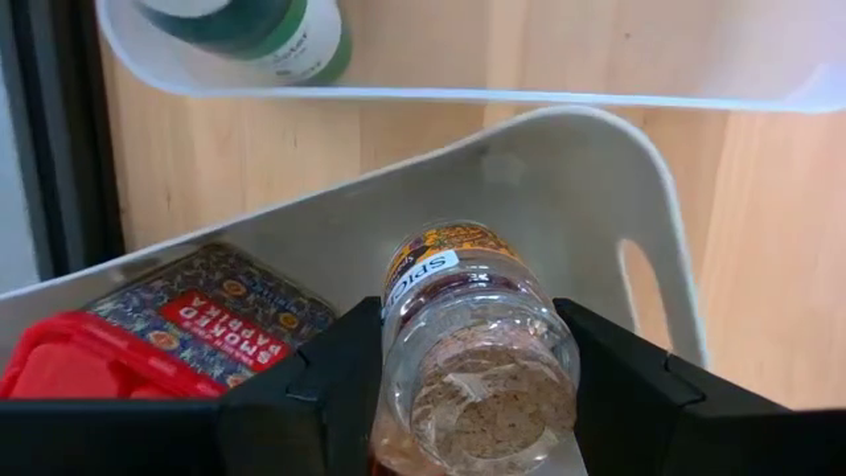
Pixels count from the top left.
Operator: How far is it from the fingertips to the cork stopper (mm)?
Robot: 36 millimetres
